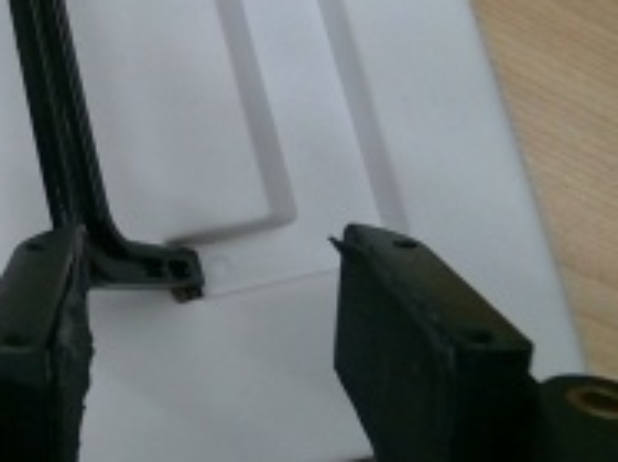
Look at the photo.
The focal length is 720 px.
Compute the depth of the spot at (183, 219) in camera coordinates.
Depth: 17.5 cm.
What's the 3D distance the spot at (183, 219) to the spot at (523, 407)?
11.3 cm
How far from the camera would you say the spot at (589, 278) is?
21.5 cm from the camera.
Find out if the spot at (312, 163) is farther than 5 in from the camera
Yes
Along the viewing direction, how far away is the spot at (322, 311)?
It's roughly 17.5 cm from the lens.
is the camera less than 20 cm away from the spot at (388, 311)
Yes
